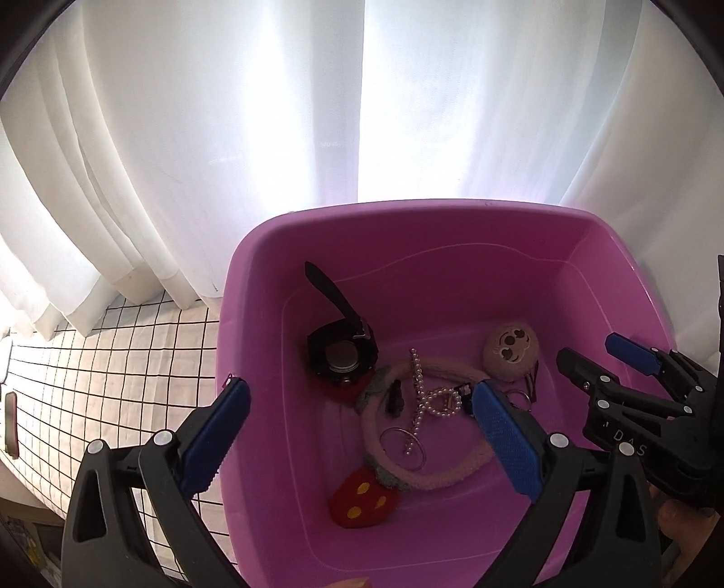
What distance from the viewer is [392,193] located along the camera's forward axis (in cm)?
25.2

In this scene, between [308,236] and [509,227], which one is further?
[509,227]

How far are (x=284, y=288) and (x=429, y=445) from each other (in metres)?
0.213

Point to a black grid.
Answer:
(113,362)

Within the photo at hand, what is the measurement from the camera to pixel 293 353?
21.6cm

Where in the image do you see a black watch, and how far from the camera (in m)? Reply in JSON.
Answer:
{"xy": [342, 348], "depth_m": 0.267}

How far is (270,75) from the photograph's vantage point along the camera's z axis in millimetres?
136

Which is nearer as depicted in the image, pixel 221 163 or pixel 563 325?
pixel 221 163

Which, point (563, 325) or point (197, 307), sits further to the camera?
point (197, 307)

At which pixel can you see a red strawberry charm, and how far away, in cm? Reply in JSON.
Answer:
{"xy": [362, 500], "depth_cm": 20.3}

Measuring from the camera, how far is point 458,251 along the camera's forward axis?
217 millimetres

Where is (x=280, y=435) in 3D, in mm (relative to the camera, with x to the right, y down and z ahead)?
(-50, 82, 152)

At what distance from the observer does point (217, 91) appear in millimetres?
130

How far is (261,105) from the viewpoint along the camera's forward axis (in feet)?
0.502

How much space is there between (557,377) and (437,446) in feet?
0.599

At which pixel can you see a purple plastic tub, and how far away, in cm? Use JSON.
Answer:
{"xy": [254, 271], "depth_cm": 15.2}

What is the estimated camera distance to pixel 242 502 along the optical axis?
0.287 ft

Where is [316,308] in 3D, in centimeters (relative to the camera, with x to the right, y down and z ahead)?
(-3.9, 0.5, 23.7)

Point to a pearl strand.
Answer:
(418, 388)

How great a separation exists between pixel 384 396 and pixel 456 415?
0.087 metres

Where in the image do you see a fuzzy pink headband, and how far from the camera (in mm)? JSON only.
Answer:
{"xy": [434, 479], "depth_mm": 226}

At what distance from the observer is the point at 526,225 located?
20.3 cm

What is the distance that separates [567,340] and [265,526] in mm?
351
